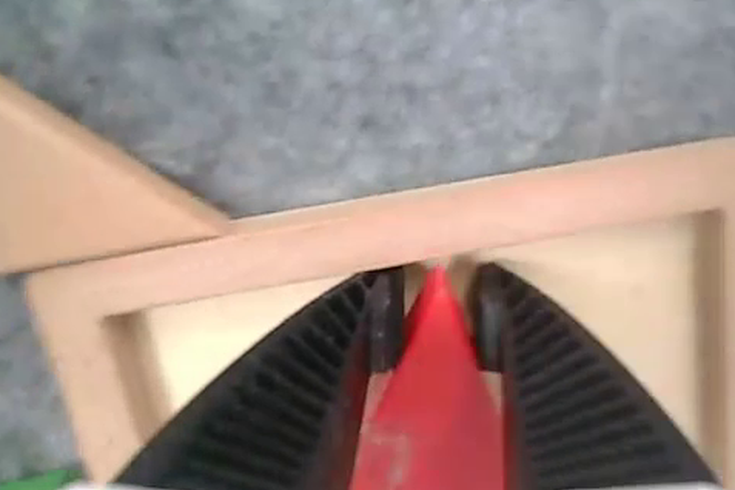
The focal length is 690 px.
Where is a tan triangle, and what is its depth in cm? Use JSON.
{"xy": [53, 190], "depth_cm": 10.7}
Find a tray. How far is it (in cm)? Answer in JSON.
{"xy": [575, 190], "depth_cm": 11.7}
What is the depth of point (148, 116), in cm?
11.2
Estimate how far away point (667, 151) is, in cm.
11.9
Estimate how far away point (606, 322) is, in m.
0.132
